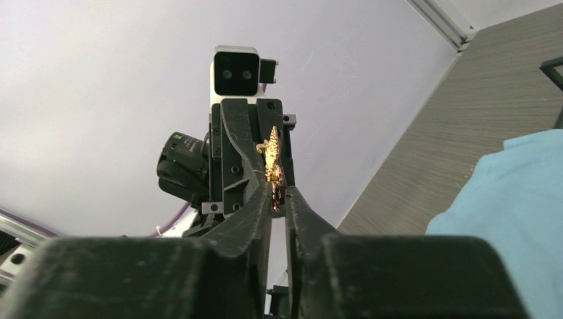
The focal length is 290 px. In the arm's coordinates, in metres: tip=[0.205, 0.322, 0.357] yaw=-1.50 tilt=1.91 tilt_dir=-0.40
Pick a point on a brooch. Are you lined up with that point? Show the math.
Brooch: pixel (273, 159)
Spot straight below the gripper: below the image
Gap right in the image: about 0.005 m
Gap up in the image: about 0.028 m
Image right, in the arm's axes = (cos(yaw), sin(yaw)) = (cos(-1.50), sin(-1.50)) = (0.071, -0.997)
Image up, in the arm's axes = (-sin(yaw), cos(yaw)) = (0.997, 0.071)
Move = gap right * image right + gap up * image up = 0.005 * (0.071, -0.997) + 0.028 * (0.997, 0.071) = (0.028, -0.003) m
Target = tip + move = (0.205, 0.322) + (0.028, -0.003) = (0.233, 0.319) m
Length of the move = sqrt(0.028^2 + (-0.003)^2) = 0.028 m
Lined up (within 0.02 m)? 0.028 >= 0.02, so no
